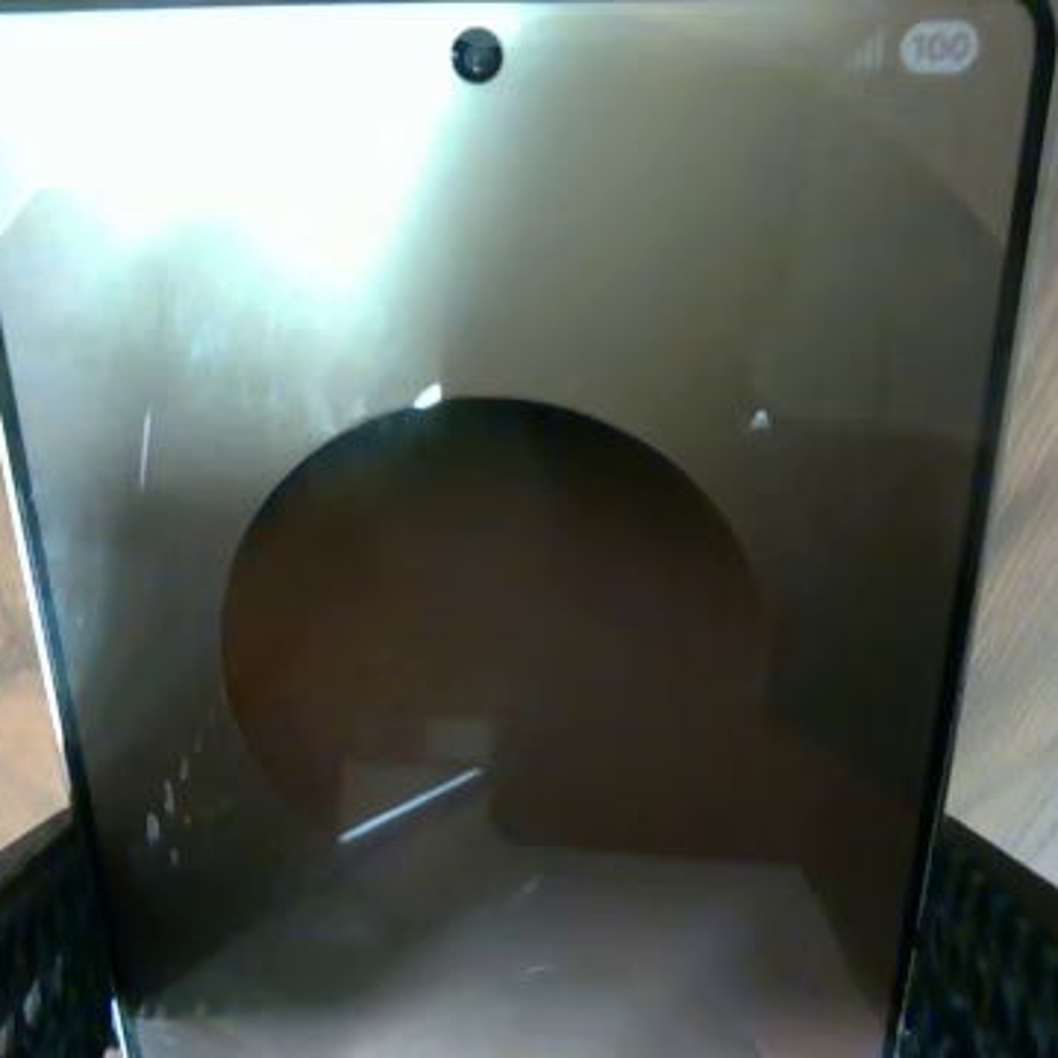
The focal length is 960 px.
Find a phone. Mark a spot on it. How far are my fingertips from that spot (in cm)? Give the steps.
Where the fingertips would meet: at (517, 868), depth ≈ 9.5 cm
Phone: at (498, 295), depth ≈ 6.9 cm
Ahead = object depth - fingertip depth = 6.9 - 9.5 = -2.6 cm
Right of the fingertips ≈ -0.1 cm
Down from the fingertips ≈ -5.1 cm
Total distance = √(ahead² + right² + down²) = √((-2.6)² + (-0.1)² + (-5.1)²) = 5.7 cm
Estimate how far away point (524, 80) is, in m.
0.065
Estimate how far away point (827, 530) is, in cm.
7.4
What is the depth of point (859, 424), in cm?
7.1
